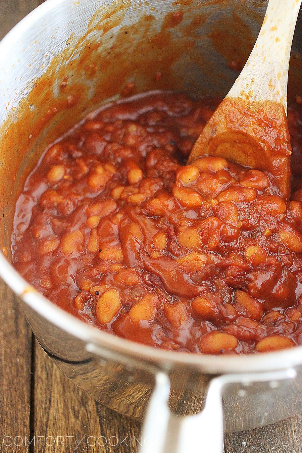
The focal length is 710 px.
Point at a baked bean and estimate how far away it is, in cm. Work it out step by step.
Position in the image: (238, 195)
Edge pixels: (217, 196), (256, 194)
Apparent size = √((256 - 217)² + (196 - 194)²) = 39 px
True size ≈ 1.4 cm
Depth = focal length · true size / apparent size = 710 · 1.4 / 39 = 25.5 cm
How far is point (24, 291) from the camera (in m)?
0.191
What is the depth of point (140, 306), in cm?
23.4
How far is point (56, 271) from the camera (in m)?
0.250
